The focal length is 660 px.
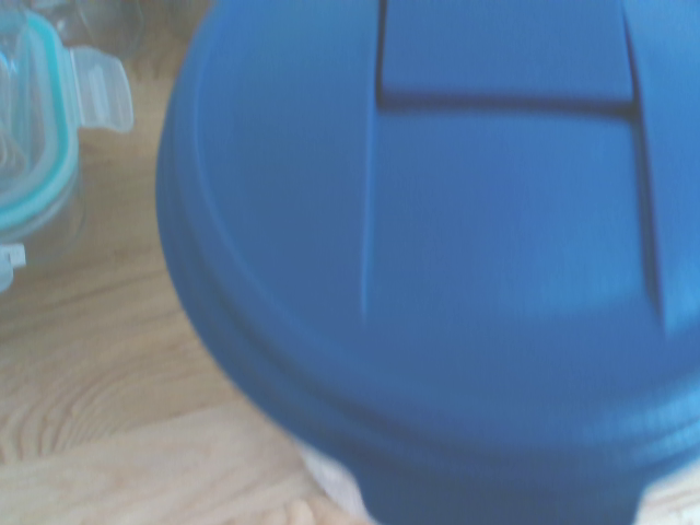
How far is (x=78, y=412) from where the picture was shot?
31.2cm

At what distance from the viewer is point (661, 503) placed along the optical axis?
300mm

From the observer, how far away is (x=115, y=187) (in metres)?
0.365

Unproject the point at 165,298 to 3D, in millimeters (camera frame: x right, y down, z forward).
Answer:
(-94, 21, 338)

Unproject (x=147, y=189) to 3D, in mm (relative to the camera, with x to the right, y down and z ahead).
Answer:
(-112, -36, 364)

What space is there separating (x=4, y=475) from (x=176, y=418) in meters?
0.078

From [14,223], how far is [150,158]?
102mm

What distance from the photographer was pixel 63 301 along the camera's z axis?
1.102 feet

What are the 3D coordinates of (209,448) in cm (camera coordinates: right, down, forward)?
(-6.5, 8.9, 30.6)

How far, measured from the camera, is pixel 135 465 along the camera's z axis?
30.3 cm

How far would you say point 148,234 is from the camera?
0.353m

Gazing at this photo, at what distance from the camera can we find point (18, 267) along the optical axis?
13.52 inches

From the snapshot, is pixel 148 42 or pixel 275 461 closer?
pixel 275 461

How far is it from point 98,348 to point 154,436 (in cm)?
5.3

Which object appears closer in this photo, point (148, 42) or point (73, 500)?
point (73, 500)

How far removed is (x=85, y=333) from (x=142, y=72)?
0.163m

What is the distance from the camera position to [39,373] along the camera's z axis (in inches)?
12.60

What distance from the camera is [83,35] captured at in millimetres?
395

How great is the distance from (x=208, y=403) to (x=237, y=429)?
0.76 inches

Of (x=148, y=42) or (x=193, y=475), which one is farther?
(x=148, y=42)

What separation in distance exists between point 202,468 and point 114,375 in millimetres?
63
